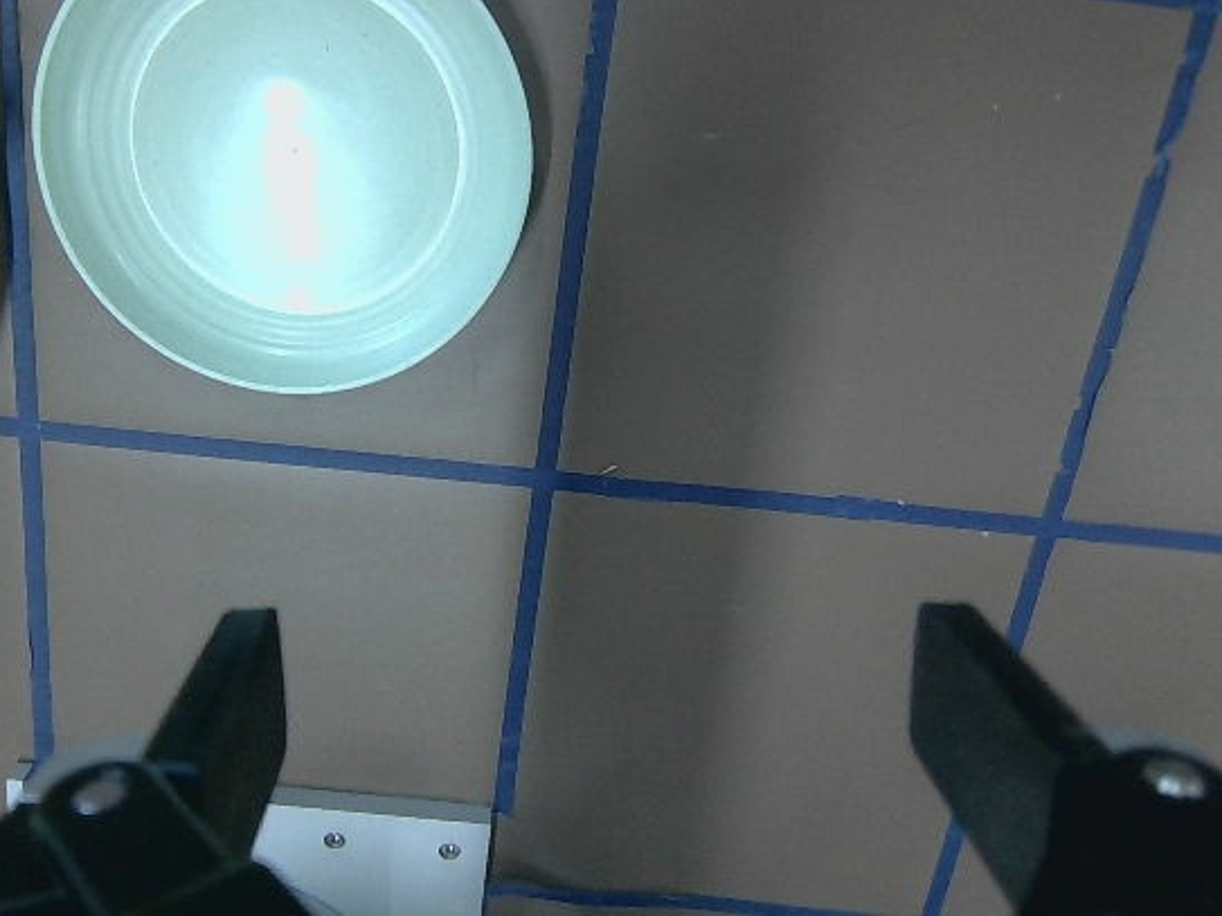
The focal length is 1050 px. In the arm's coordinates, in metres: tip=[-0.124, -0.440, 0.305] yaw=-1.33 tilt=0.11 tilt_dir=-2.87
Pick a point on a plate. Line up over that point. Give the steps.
Plate: pixel (284, 129)
Spot straight below the gripper: (558, 240)
Gap right in the picture ~ -0.112 m
Gap up in the picture ~ 0.049 m
Picture right, in the arm's axes = (cos(yaw), sin(yaw)) = (cos(-1.33), sin(-1.33)) = (0.238, -0.971)
Picture up, in the arm's axes = (-sin(yaw), cos(yaw)) = (0.971, 0.238)
Move = gap right * picture right + gap up * picture up = -0.112 * (0.238, -0.971) + 0.049 * (0.971, 0.238) = (0.021, 0.120) m
Goal = tip + move = (-0.124, -0.440) + (0.021, 0.120) = (-0.103, -0.320) m
Length of the move = sqrt(0.021**2 + 0.120**2) = 0.122 m
Lined up already (within 0.02 m)? 0.122 >= 0.02, so no
